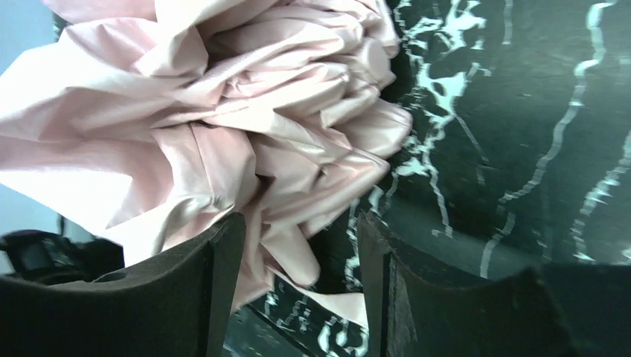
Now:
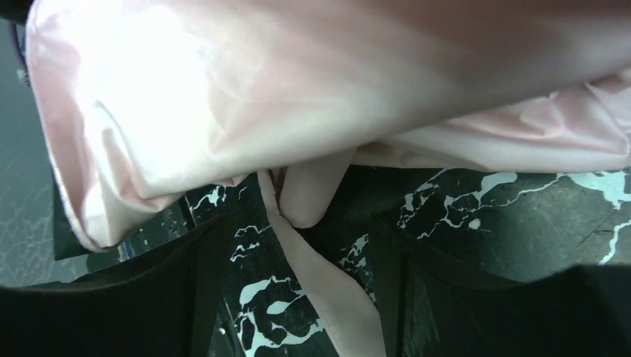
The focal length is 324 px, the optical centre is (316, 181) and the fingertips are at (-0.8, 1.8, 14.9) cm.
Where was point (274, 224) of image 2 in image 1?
[304, 292]
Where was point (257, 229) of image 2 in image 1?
[301, 301]
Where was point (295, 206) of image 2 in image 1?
[296, 274]
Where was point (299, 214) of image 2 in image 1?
[301, 277]
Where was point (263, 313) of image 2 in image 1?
[337, 347]
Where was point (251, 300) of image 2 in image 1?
[327, 344]
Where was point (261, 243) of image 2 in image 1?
[309, 308]
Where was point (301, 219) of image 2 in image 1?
[304, 278]
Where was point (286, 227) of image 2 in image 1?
[310, 291]
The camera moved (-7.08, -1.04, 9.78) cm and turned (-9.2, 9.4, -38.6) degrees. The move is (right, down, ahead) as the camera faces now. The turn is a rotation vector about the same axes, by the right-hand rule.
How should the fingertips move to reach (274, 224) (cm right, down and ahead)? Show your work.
In image 1: (304, 292)
Lens distortion: small
With the camera's turn undone = (304, 292) rotated by (9.2, -9.4, 38.6) degrees = (205, 194)
Disparity in x = 205 - 274 = -69 px
Pixels from centre = 205 - 316 = -111 px
Depth = (focal length * move right - pixels from centre * move ahead) / disparity = (324 * (-7.08) - (-111) * 9.78) / (-69) = (-2293.92 - (-1085.58)) / (-69) = -1208.34 / (-69) = 17.5 cm
Right of the camera = (x - centre x) * depth / focal length = (274 - 316) * 17.5 / 324 = -2.3 cm
Down from the camera = (y - centre y) * depth / focal length = (224 - 181) * 17.5 / 324 = 2.3 cm
From the fingertips = (right, down, depth) - fingertips = (-2.3, 2.3, 17.5) - (-0.8, 1.8, 14.9) = (-1.5, 0.5, 2.6) cm
Between the fingers? no
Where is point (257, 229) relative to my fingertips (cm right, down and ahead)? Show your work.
In image 1: (301, 301)
Lens distortion: small
With the camera's turn undone = (301, 301) rotated by (9.2, -9.4, 38.6) degrees = (197, 199)
Disparity in x = 197 - 257 = -60 px
Pixels from centre = 197 - 316 = -119 px
Depth = (focal length * move right - pixels from centre * move ahead) / disparity = (324 * (-7.08) - (-119) * 9.78) / (-60) = (-2293.92 - (-1163.82)) / (-60) = -1130.1 / (-60) = 18.8 cm
Right of the camera = (x - centre x) * depth / focal length = (257 - 316) * 18.8 / 324 = -3.4 cm
Down from the camera = (y - centre y) * depth / focal length = (229 - 181) * 18.8 / 324 = 2.8 cm
From the fingertips = (right, down, depth) - fingertips = (-3.4, 2.8, 18.8) - (-0.8, 1.8, 14.9) = (-2.6, 1.0, 3.9) cm
Between the fingers? no
